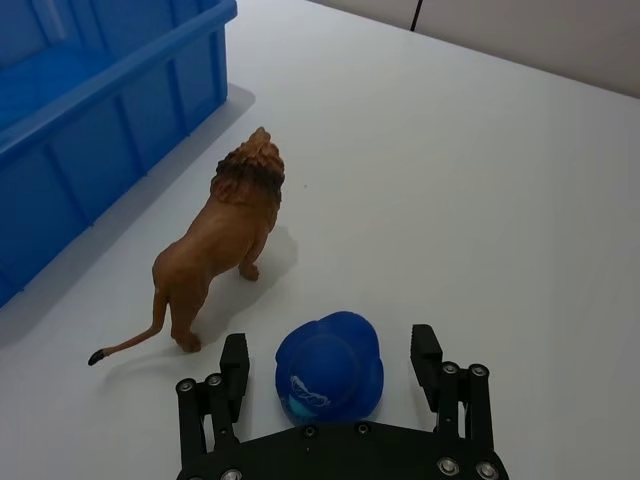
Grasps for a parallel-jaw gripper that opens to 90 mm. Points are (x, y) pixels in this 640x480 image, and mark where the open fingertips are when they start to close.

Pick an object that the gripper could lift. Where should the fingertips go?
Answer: [[167, 241], [245, 293]]

